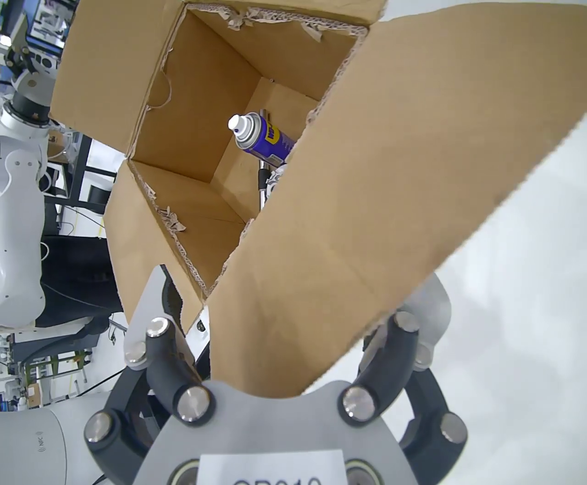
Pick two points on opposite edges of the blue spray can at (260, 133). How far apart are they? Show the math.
Real size ≈ 4.3 cm
Opposite edges: (250, 153), (267, 121)
Size in pixels = √((267 - 250)² + (153 - 121)²) = 36 px
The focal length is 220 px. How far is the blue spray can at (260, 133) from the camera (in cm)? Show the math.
Depth = focal length × real size / size in pixels = 220 × 4.3 / 36 = 26.3 cm
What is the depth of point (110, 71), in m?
0.284
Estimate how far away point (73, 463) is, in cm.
37.8
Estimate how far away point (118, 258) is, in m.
0.320
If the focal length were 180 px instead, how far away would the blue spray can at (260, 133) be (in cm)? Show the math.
Depth = focal length × real size / size in pixels = 180 × 4.3 / 36 = 21.5 cm
